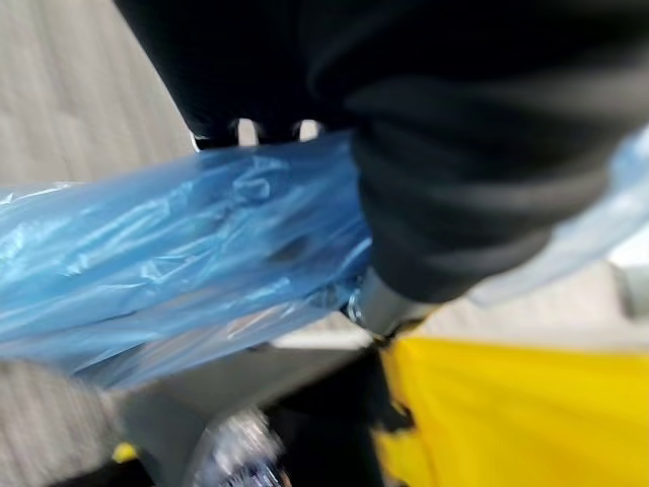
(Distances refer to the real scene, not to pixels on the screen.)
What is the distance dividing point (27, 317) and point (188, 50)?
0.292 feet

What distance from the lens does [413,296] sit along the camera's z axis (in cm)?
8.3

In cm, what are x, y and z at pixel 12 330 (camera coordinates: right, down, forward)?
(-9.5, 2.0, 9.4)

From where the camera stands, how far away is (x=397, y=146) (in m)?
0.055

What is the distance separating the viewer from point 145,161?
0.593m

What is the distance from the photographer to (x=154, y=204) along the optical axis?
0.105m

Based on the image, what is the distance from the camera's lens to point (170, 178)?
0.343 feet

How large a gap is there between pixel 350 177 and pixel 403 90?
5.5cm

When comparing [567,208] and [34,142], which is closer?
[567,208]

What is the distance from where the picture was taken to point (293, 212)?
107 mm

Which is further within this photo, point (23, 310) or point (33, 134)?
point (33, 134)

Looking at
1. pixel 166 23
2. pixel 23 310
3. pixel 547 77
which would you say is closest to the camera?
pixel 547 77

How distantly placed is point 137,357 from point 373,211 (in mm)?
95

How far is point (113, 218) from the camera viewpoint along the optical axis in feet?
0.328

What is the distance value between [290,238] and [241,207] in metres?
0.019

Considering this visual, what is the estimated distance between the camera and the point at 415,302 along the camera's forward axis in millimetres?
86

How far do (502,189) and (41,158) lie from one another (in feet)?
2.199

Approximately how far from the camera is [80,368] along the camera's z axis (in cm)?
10.4

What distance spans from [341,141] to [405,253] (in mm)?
50

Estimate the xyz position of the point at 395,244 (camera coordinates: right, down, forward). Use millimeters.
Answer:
(14, -4, 70)

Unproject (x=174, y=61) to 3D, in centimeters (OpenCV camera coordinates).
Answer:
(-3.6, -4.6, 7.2)

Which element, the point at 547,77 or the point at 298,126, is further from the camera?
the point at 298,126

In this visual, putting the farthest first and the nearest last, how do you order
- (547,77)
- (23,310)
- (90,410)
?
(90,410) → (23,310) → (547,77)
